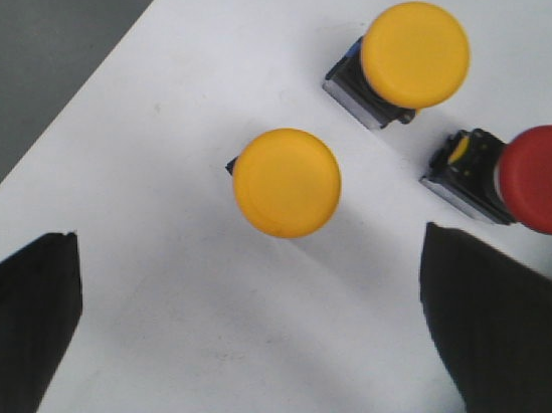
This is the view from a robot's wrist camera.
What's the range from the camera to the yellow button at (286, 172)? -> 6.7 in
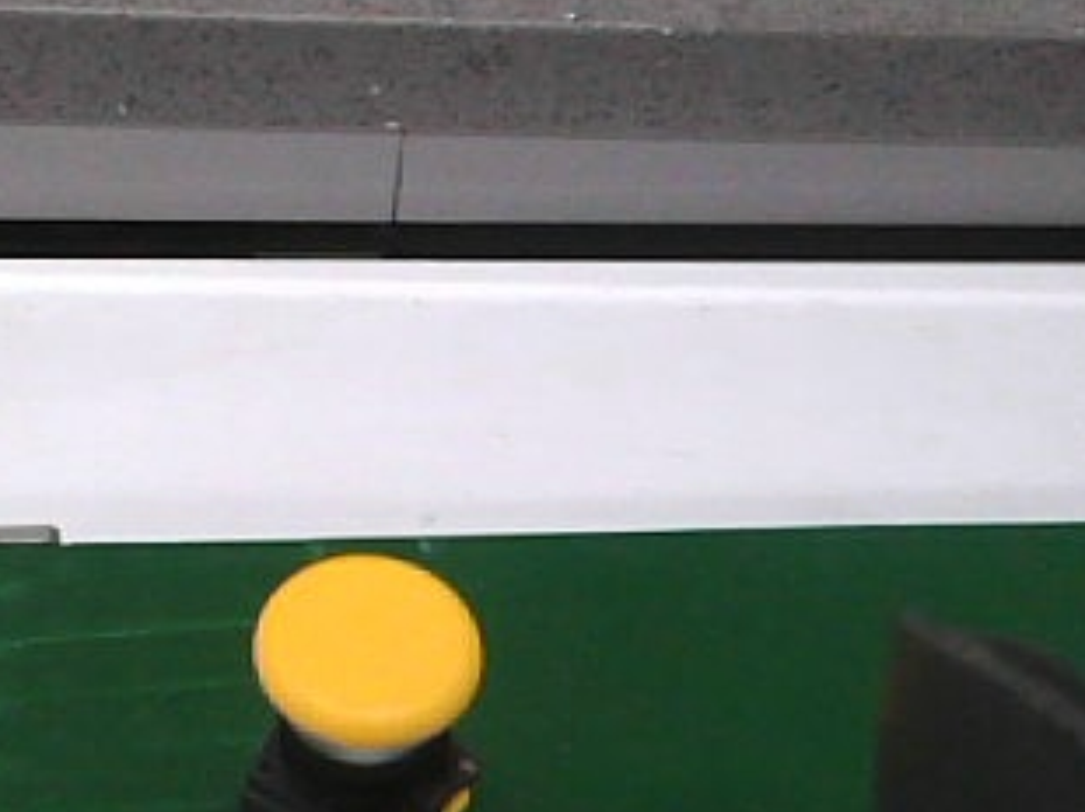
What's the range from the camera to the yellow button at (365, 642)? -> 11.1 in
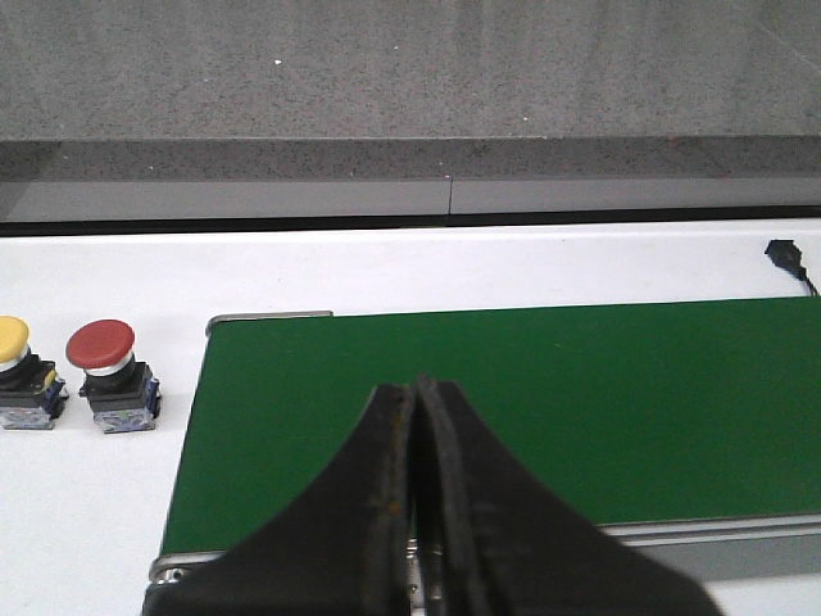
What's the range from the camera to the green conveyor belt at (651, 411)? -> 14.0 in
